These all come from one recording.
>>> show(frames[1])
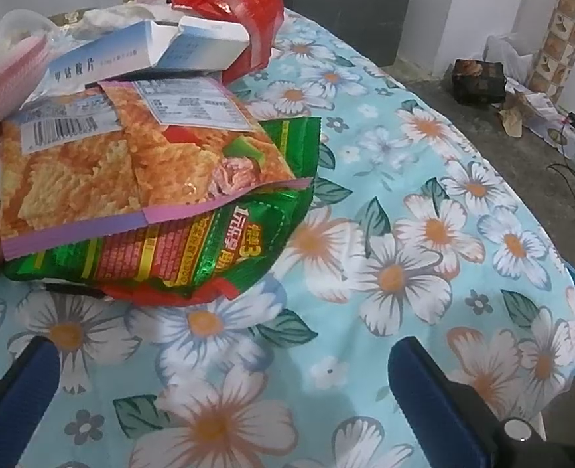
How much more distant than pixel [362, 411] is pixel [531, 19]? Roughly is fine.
Around 129 cm, I think.
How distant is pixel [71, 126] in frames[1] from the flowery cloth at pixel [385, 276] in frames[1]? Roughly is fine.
roughly 17 cm
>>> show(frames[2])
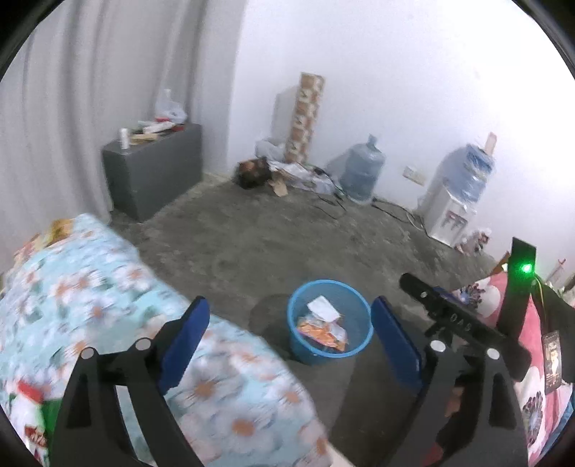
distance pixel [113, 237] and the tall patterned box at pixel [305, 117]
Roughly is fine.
140 cm or so.
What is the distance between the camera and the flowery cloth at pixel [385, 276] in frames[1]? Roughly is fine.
The camera is 21 cm from the flowery cloth at pixel [385, 276] in frames[1].
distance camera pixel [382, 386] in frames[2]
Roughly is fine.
63 cm, roughly.
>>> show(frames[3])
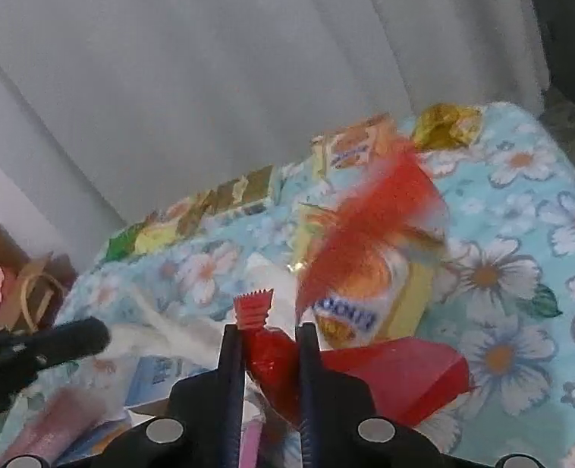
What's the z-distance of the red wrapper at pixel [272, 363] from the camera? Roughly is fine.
Its depth is about 12 cm.
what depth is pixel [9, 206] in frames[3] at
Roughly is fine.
It's 113 cm away.
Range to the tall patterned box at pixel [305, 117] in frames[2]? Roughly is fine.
Somewhere near 134 cm.
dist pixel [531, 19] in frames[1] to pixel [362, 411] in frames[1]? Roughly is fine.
200 cm or so.
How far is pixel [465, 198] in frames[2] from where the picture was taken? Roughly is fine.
111 cm or so.
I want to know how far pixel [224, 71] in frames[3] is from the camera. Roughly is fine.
The depth is 110 cm.
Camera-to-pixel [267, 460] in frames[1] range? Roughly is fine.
Looks like 14 cm.
